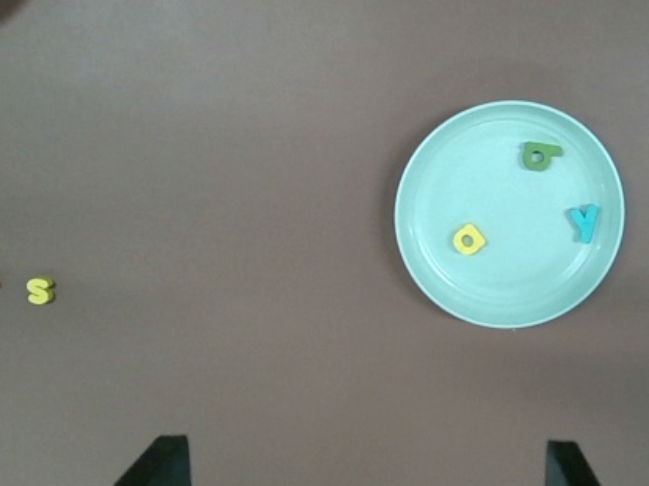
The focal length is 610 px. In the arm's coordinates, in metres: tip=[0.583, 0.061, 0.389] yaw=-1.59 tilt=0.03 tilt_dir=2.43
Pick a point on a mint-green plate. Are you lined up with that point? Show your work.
Mint-green plate: at (466, 176)
Where the gripper would land: (405, 241)
Error right in the image ≈ 0.054 m
Error up in the image ≈ 0.056 m
Image right, in the arm's axes = (cos(yaw), sin(yaw)) = (cos(-1.59), sin(-1.59)) = (-0.019, -1.000)
Image up, in the arm's axes = (-sin(yaw), cos(yaw)) = (1.000, -0.019)
Move = error right × image right + error up × image up = 0.054 × (-0.019, -1.000) + 0.056 × (1.000, -0.019) = (0.055, -0.055) m
New position = tip + move = (0.583, 0.061) + (0.055, -0.055) = (0.638, 0.006) m
Length of the move = √(0.055² + (-0.055)²) = 0.078 m
Lined up (within 0.02 m)? 0.078 ≥ 0.02, so no
